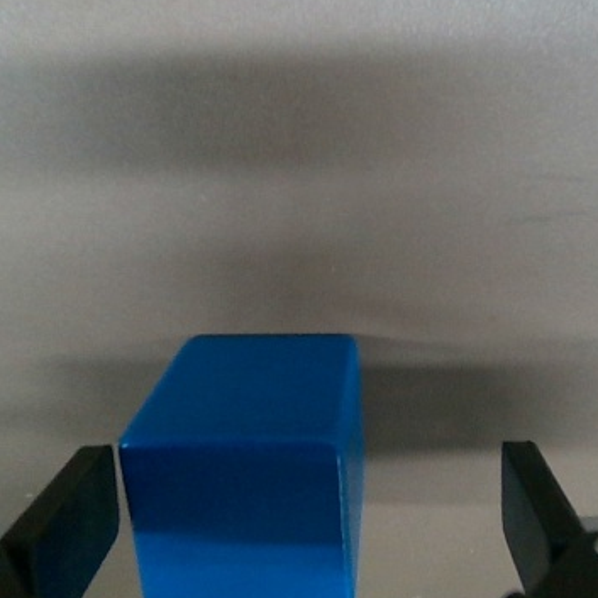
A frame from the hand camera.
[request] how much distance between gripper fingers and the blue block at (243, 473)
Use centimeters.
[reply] It's 3.1 cm.
